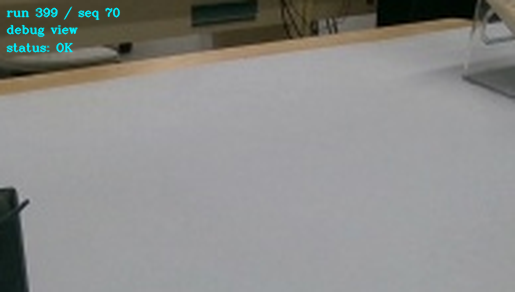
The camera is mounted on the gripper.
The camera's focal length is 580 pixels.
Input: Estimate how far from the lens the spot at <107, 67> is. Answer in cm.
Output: About 56.2 centimeters.
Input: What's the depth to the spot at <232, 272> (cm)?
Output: About 26.0 centimeters.
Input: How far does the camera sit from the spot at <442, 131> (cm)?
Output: About 41.0 centimeters.
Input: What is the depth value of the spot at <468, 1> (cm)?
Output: About 157.7 centimeters.
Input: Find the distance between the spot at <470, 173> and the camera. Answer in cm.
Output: About 35.5 centimeters.
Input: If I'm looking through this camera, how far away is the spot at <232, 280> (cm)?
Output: About 25.5 centimeters.
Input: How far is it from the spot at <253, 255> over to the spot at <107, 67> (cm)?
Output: About 34.9 centimeters.
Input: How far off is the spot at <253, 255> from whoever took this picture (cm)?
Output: About 27.2 centimeters.
